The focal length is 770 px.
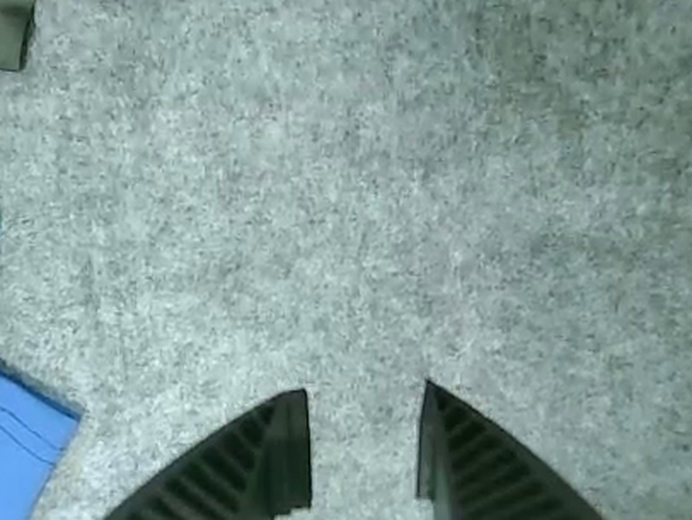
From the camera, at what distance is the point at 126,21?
0.213m

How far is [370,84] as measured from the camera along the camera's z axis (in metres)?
0.214

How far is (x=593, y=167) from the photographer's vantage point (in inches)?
8.57

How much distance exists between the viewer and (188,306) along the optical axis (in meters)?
0.228

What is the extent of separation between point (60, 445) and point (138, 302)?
0.166 ft

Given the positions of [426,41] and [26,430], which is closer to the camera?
[426,41]

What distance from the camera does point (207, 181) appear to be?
8.69 inches

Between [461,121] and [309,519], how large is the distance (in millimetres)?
130

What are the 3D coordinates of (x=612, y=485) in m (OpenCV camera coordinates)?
(0.083, 0.070, 0.237)

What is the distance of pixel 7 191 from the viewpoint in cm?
22.3

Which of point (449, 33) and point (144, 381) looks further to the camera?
point (144, 381)

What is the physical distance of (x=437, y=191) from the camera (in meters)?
0.220

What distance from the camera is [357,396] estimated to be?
23.2cm

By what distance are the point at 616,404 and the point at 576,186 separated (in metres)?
0.068

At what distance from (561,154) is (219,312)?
109 mm

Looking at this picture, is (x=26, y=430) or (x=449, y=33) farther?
(x=26, y=430)

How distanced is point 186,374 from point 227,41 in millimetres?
98

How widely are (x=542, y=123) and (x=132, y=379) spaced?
14.2 cm

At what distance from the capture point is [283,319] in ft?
0.749

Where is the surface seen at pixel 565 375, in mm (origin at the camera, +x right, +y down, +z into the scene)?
(66, 35, 230)

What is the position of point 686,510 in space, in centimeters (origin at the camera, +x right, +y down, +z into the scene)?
(10.6, 7.8, 23.8)
